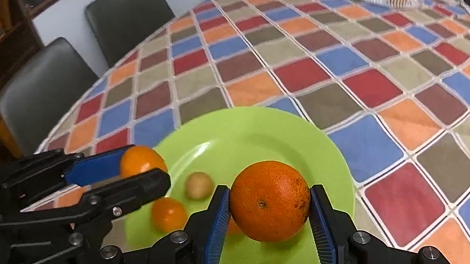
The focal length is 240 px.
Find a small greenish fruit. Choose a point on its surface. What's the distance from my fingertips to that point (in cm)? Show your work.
Where the fingertips would meet: pixel (271, 192), depth ≈ 12.9 cm
Small greenish fruit: pixel (199, 185), depth ≈ 21.5 cm
Forward = object depth - fingertip depth = 21.5 - 12.9 = 8.6 cm
Right of the fingertips ≈ -6.6 cm
Down from the fingertips ≈ 1.9 cm
Distance = sqrt(forward^2 + right^2 + down^2) = sqrt(8.6^2 + (-6.6)^2 + 1.9^2) = 11.0 cm
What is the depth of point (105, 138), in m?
0.316
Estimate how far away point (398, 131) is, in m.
0.257
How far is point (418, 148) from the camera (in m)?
0.236
